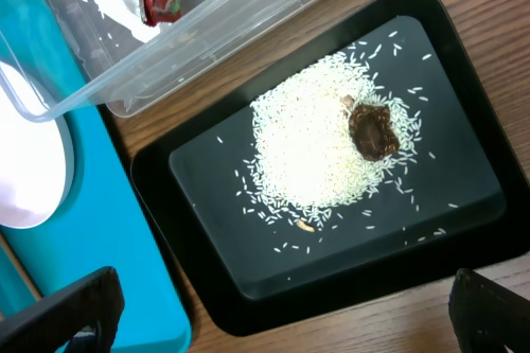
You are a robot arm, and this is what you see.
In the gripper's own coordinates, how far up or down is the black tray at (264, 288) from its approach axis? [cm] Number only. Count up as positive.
-17.9
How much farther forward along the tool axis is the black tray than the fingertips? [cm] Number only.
17.8
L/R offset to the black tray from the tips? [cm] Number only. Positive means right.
-2.0
